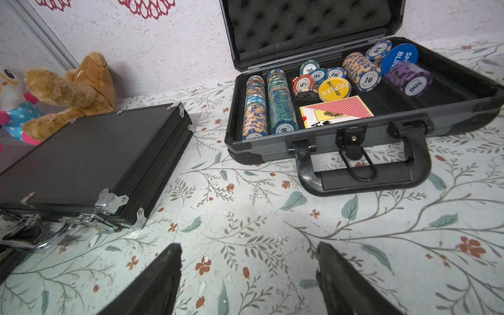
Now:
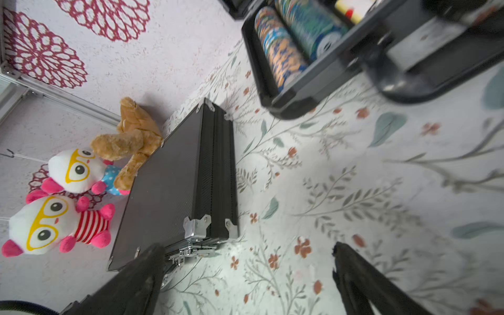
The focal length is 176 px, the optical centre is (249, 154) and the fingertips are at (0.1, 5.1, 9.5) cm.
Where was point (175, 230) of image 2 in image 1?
[88, 195]
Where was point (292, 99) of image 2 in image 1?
[247, 149]
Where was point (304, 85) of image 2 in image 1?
[259, 145]
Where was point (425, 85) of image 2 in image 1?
[320, 186]
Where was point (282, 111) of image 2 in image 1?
[237, 153]
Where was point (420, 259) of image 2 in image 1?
[276, 296]
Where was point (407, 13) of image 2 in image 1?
[327, 141]
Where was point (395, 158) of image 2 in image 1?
[291, 223]
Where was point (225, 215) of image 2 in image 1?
[142, 204]
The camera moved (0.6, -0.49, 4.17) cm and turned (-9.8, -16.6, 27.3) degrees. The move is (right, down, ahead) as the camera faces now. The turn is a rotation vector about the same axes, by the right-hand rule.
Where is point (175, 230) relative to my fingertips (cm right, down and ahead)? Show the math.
In image 1: (88, 195)
Lens distortion: small, but non-square pixels can throw off triangulation
Estimated depth ≈ 20.7 cm
Right of the camera ≈ -8.7 cm
Down from the camera ≈ 8.4 cm
From the fingertips = (right, down, depth) - fingertips = (-8.7, 8.4, 20.7) - (0.1, 5.1, 9.5) = (-8.8, 3.3, 11.2) cm
Between the fingers? no
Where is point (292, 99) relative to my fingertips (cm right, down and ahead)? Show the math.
In image 1: (247, 149)
Lens distortion: small
Corrected for the turn = (247, 149) rotated by (9.8, 16.6, -27.3) degrees = (288, 108)
Shift in y = 108 - 99 = 9 px, too small to triangulate
Estimated depth ≈ 18.4 cm
Right of the camera ≈ 4.4 cm
Down from the camera ≈ -5.4 cm
From the fingertips = (right, down, depth) - fingertips = (4.4, -5.4, 18.4) - (0.1, 5.1, 9.5) = (4.3, -10.5, 8.9) cm
Between the fingers? no
